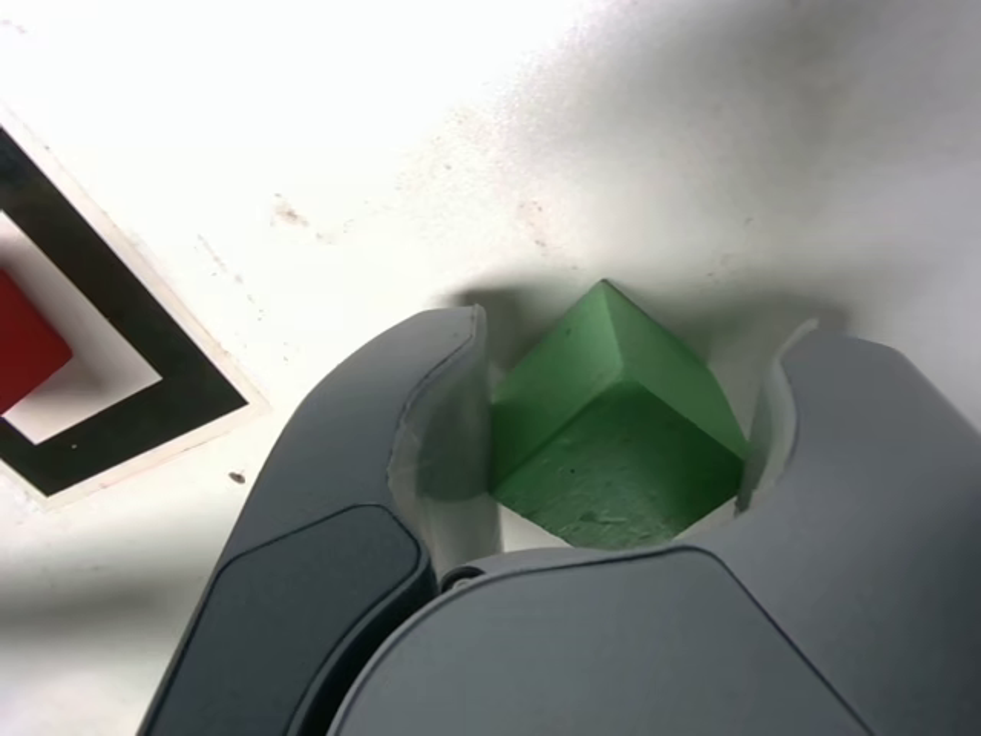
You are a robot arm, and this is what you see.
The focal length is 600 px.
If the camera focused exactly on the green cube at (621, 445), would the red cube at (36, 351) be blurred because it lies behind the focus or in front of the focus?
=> Behind the focus
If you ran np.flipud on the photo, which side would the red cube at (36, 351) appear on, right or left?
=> Left
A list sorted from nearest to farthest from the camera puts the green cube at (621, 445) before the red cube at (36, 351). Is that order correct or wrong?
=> Correct
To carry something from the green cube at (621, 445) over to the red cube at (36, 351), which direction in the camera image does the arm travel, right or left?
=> Left
